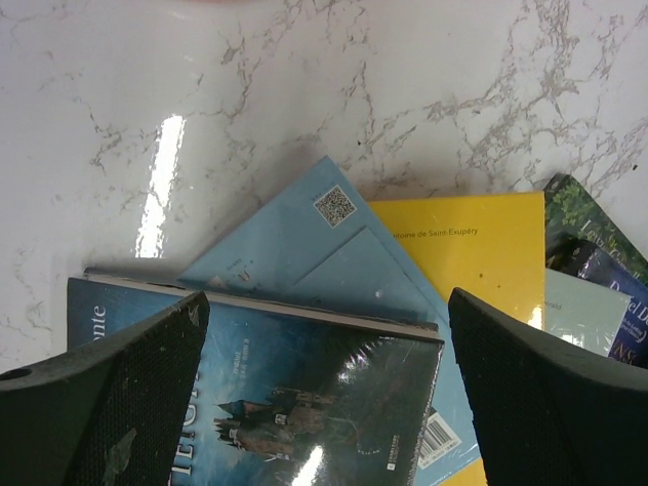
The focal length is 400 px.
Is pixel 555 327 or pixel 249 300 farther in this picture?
pixel 555 327

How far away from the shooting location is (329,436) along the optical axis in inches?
9.28

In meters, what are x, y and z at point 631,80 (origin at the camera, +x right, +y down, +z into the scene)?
(0.231, -0.122, 0.294)

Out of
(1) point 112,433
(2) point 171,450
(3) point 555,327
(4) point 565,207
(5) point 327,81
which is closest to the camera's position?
(1) point 112,433

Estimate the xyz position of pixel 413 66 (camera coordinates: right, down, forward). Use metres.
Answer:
(0.058, -0.114, 0.258)

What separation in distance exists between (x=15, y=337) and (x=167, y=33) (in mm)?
208

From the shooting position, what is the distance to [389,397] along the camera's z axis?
228mm

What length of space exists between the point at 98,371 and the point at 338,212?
0.569ft

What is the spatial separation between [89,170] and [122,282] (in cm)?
6.8

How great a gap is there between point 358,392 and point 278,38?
21.2 cm

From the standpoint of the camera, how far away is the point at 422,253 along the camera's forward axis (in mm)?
254

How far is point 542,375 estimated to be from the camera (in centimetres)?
7.9

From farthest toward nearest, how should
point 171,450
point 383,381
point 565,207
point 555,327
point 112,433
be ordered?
point 565,207 > point 555,327 > point 383,381 > point 171,450 > point 112,433

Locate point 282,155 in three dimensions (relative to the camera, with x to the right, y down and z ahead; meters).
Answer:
(-0.026, -0.056, 0.256)

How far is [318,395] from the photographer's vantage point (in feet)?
0.76

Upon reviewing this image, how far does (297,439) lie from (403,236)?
0.14 m

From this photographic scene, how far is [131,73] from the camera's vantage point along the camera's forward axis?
22.6cm

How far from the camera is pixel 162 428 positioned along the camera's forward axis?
108mm

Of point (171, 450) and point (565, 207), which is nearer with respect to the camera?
point (171, 450)

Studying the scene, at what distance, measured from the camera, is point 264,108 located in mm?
246

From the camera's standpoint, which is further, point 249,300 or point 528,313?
point 528,313

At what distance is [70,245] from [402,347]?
206 millimetres

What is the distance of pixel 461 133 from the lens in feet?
0.91
